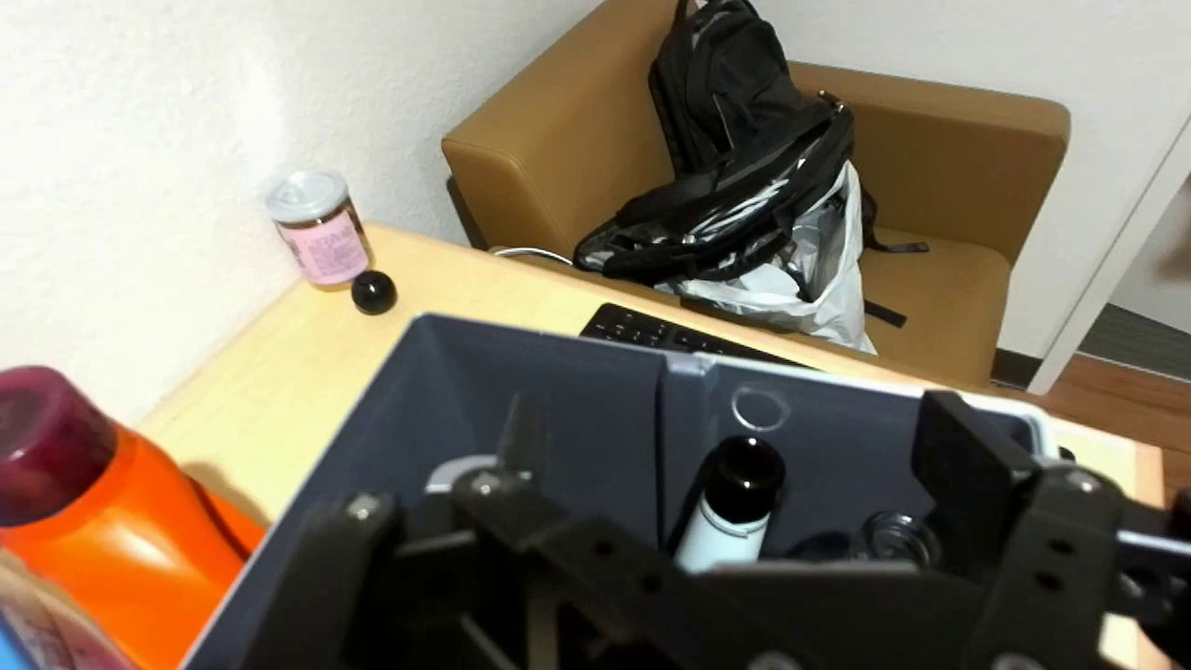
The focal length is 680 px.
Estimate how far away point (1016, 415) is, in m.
0.205
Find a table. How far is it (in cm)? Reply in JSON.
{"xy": [464, 284], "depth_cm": 79.2}
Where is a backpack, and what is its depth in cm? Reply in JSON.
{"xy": [731, 83], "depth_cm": 100.8}
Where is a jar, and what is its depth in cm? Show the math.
Pixel: (322, 236)
Opposite edges: (292, 174), (353, 278)
Apparent size = √((353 - 292)² + (278 - 174)²) = 121 px
True size ≈ 13.0 cm
Depth = focal length × true size / apparent size = 680 × 13.0 / 121 = 73.1 cm
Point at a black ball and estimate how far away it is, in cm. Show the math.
Pixel: (372, 293)
Opposite edges: (351, 292), (396, 292)
Apparent size = 396 - 351 = 45 px
True size ≈ 4.9 cm
Depth = focal length × true size / apparent size = 680 × 4.9 / 45 = 74.0 cm
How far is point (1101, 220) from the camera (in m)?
1.246
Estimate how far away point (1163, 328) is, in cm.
167.0
